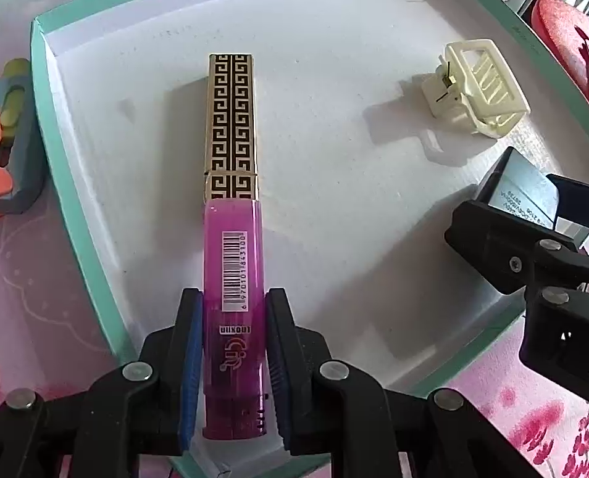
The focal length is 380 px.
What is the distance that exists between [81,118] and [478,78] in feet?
0.666

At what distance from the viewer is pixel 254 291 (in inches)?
4.70

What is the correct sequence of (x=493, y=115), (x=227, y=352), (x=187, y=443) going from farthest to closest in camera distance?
(x=493, y=115) > (x=227, y=352) > (x=187, y=443)

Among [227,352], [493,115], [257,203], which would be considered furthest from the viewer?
[493,115]

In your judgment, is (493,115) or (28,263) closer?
(28,263)

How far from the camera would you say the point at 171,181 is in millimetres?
151

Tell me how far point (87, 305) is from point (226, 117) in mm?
95

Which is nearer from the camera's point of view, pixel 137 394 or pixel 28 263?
pixel 137 394

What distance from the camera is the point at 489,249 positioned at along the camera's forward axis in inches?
4.95

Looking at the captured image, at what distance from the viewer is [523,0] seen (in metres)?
0.685

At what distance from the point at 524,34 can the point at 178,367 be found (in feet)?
0.927

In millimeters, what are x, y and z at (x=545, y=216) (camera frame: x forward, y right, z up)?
(134, 107, 6)

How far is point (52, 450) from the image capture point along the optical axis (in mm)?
58

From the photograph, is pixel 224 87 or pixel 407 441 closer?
pixel 407 441

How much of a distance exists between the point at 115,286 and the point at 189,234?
3.6cm

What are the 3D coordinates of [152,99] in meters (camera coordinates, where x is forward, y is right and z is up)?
(0.161, -0.066, 0.066)

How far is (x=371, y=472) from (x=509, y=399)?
5.33 inches

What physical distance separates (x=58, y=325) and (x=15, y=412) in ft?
0.259

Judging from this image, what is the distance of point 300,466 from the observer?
0.345ft

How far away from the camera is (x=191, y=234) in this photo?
0.480 ft

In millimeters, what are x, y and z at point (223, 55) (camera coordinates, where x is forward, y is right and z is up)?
(157, -30, 84)

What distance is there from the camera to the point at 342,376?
3.18 inches

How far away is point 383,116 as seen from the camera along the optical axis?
7.10 inches
